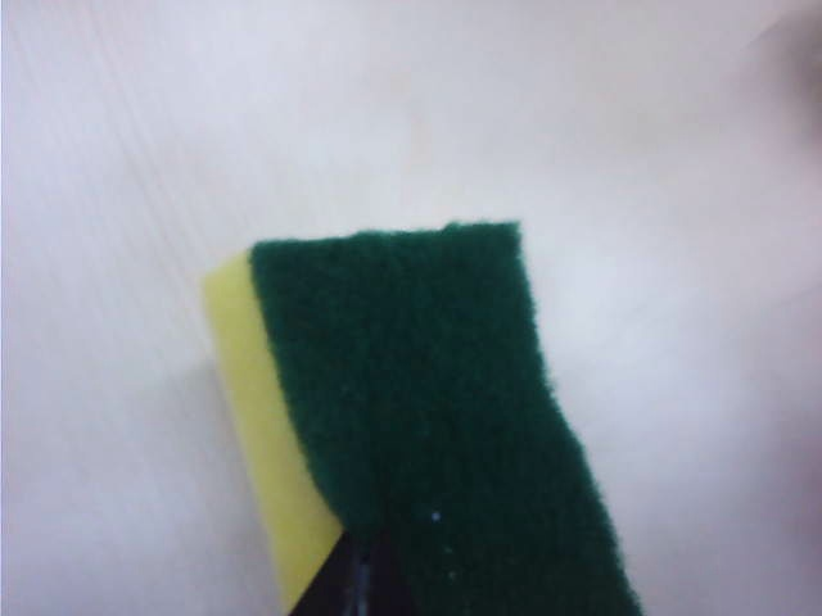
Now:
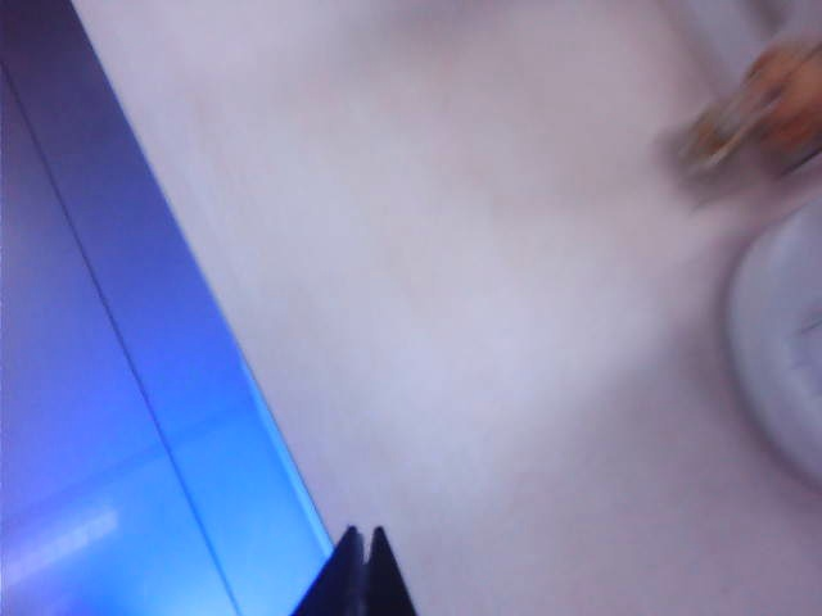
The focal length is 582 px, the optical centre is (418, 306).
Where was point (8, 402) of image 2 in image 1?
out of view
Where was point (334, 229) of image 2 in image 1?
[63, 191]
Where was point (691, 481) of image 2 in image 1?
out of view
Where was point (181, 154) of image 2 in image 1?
out of view
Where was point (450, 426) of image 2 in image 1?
out of view
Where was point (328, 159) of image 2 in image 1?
[79, 54]
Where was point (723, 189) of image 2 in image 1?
out of view
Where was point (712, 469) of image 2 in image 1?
out of view
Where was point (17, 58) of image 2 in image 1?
out of view
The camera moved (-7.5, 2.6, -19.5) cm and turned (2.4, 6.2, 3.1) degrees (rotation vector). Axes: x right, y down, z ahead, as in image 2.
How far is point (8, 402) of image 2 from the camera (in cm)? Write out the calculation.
In image 1: out of view, so can't triangulate
Depth by eye ~ 96.9 cm
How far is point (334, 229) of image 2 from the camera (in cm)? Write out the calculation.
In image 1: (63, 191)
Lens distortion: small
Without the rotation = (63, 191) rotated by (-2.4, -6.2, -3.1) degrees = (-33, 231)
Disparity in x = -33 - 334 = -367 px
Pixels from centre = -33 - 418 = -451 px
Depth = (focal length * move right - pixels from centre * move ahead) / disparity = (582 * (-7.5) - (-451) * (-19.5)) / (-367) = (-4365 - 8794.5) / (-367) = -13159.5 / (-367) = 35.9 cm
